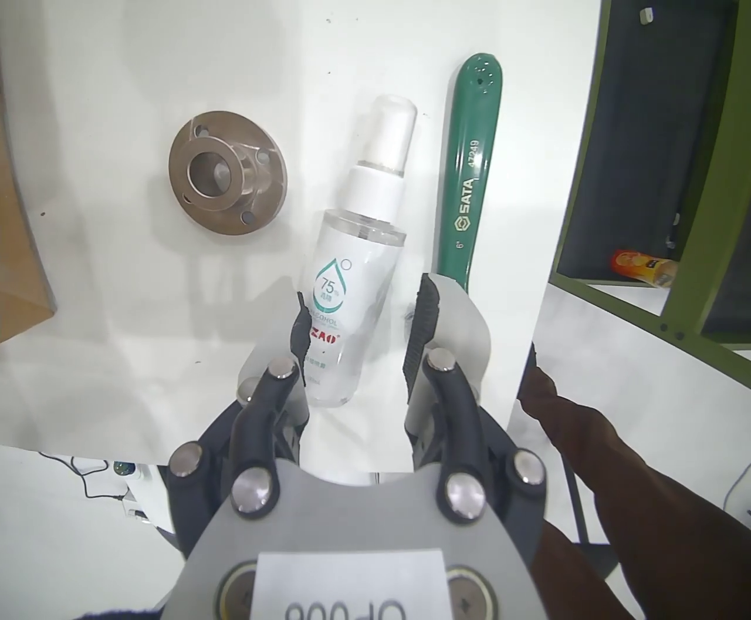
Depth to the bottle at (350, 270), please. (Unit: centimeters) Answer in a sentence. The camera sees the bottle at (350, 270) at a depth of 10.6 cm.
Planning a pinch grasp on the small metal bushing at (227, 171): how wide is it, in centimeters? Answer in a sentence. The real-world width of the small metal bushing at (227, 171) is close to 5.2 cm.
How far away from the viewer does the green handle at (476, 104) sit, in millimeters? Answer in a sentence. Along the camera's viewing axis, the green handle at (476, 104) is 120 mm out.
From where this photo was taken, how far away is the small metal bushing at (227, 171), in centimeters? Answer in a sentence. Along the camera's viewing axis, the small metal bushing at (227, 171) is 12.5 cm out.
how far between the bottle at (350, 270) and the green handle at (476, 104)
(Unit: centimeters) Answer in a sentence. A straight line from the bottle at (350, 270) to the green handle at (476, 104) would be 9.4 cm long.
